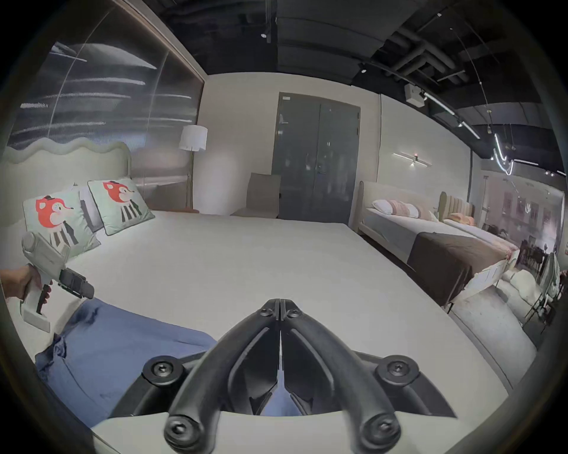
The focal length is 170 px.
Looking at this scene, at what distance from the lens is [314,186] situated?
271.9cm

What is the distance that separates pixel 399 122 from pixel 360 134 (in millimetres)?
1021

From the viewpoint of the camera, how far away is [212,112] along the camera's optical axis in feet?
7.36

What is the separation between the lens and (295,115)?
235.7cm

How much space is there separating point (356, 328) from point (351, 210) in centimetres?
281.8

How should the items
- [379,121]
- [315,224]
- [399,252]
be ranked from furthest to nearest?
[379,121]
[399,252]
[315,224]

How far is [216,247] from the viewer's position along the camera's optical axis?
67.3 cm

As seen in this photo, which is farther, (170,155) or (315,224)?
(170,155)

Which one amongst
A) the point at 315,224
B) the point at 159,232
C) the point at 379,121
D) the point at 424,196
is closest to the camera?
the point at 159,232

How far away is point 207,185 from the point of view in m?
2.55

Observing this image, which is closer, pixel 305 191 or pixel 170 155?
pixel 170 155

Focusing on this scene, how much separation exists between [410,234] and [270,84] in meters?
3.04

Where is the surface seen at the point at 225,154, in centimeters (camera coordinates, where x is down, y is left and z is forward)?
(-118.8, 94.7, 245.8)

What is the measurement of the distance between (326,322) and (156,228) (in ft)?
3.18

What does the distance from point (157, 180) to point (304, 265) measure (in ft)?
6.85

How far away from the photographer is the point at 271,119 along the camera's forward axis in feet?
7.73

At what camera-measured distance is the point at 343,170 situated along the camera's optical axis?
104.70 inches

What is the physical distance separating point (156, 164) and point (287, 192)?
1.99m

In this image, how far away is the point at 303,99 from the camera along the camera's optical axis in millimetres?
2268

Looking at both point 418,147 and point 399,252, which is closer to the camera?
point 399,252

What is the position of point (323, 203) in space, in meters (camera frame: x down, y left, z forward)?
(-0.426, -0.671, 2.814)

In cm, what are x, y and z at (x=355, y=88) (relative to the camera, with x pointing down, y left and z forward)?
(-255.8, -130.7, 219.6)

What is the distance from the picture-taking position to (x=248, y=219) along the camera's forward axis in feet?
3.75
